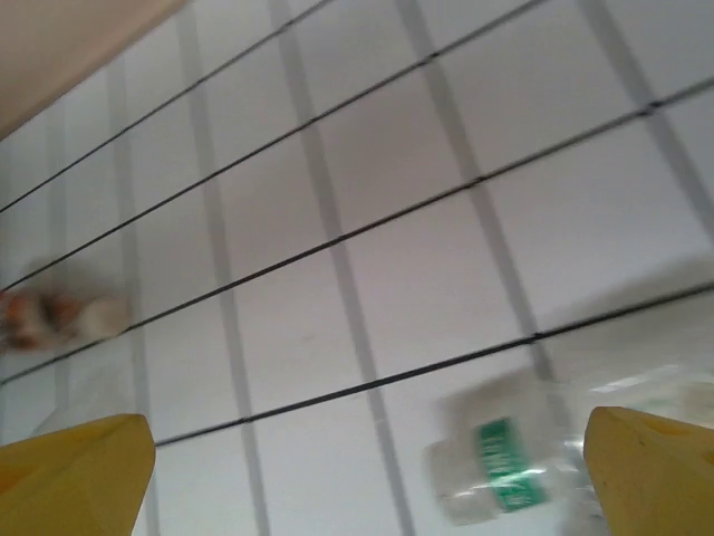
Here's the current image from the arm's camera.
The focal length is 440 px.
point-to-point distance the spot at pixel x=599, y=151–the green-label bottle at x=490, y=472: 0.183 m
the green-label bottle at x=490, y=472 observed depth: 0.196 m
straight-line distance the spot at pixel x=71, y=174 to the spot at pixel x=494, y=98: 0.428 m
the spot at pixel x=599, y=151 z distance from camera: 0.246 m
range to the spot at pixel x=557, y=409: 0.230 m
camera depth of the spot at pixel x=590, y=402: 0.224 m
